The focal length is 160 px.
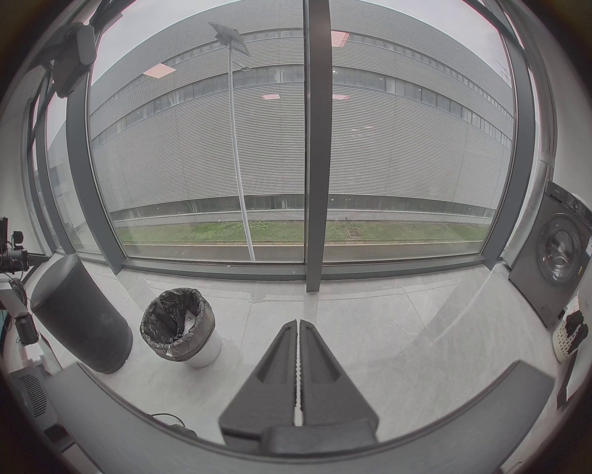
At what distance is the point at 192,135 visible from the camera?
0.56 m

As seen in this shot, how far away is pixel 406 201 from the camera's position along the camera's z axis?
69.5 cm

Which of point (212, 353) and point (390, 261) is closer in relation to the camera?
point (212, 353)

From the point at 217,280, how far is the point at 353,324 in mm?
727

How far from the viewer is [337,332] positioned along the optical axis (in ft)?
1.93

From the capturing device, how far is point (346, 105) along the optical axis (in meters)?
0.50

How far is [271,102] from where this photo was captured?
0.50 meters

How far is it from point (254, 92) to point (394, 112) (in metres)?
0.57

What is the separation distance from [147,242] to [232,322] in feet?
2.71

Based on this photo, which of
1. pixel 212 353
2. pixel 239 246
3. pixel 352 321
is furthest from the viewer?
pixel 239 246

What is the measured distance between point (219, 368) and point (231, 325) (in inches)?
7.42

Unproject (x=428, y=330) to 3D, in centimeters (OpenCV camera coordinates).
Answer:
(59.8, 41.0, 52.8)

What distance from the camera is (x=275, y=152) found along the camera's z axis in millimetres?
605

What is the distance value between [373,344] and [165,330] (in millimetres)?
772

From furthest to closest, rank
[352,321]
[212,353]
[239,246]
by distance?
[239,246] > [352,321] > [212,353]

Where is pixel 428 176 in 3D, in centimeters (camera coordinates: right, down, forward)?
(66.0, -30.6, 62.2)

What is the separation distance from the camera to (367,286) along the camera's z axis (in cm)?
78.4

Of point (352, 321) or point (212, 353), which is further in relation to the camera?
point (352, 321)

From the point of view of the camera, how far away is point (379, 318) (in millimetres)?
625

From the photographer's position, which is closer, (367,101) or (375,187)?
(367,101)

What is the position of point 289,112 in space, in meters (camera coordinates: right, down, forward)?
(-0.020, -0.484, 0.522)

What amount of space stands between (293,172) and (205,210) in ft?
1.55

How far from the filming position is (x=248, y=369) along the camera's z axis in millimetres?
465
